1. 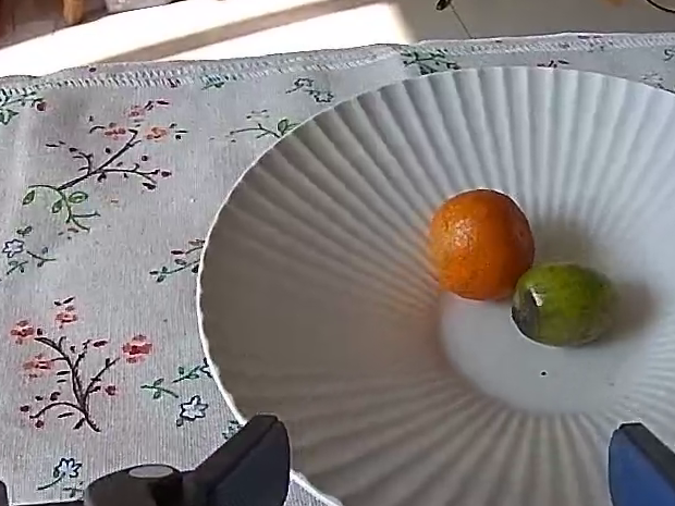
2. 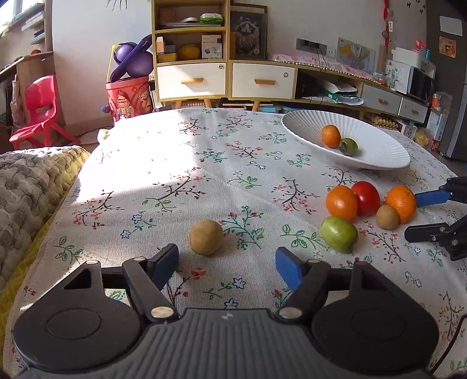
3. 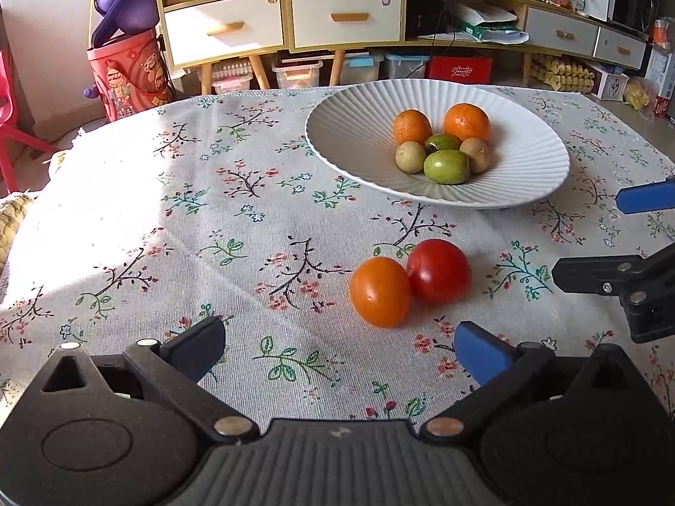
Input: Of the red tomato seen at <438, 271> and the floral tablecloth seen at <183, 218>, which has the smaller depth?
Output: red tomato
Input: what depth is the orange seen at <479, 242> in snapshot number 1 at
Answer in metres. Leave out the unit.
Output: 0.258
